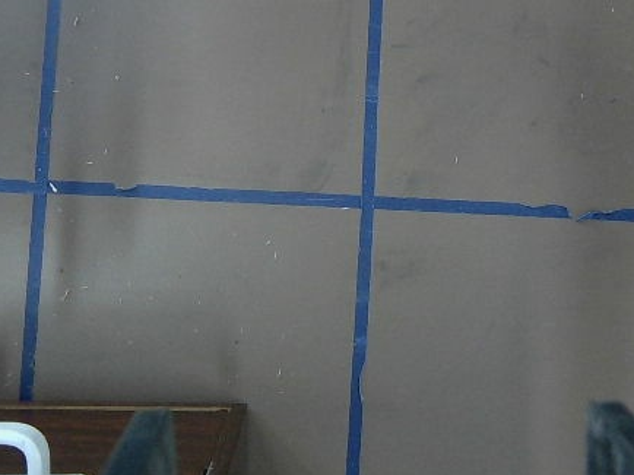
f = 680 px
**How far vertically does the drawer at <46, 474> sit from the gripper's forward line, in the gripper's own frame in mm? Positive means up.**
-120

**By how much, and which way, is the drawer at <46, 474> off to the side of the gripper in mm? Positive means right.**
-162

**How far does the hand have to reach forward to get level with the drawer at <46, 474> in mm?**
186

